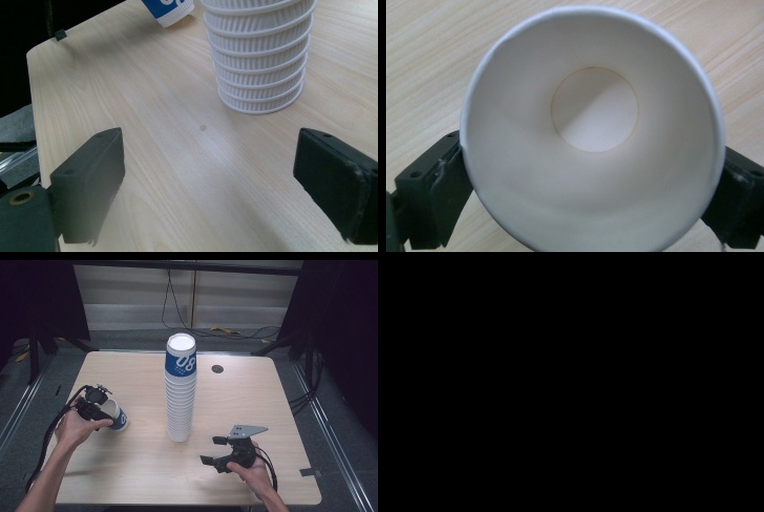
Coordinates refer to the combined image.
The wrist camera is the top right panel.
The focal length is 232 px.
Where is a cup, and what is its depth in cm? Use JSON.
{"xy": [591, 129], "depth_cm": 14.1}
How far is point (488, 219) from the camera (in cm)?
16.3
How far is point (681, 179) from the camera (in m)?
0.075
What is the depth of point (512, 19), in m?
0.176
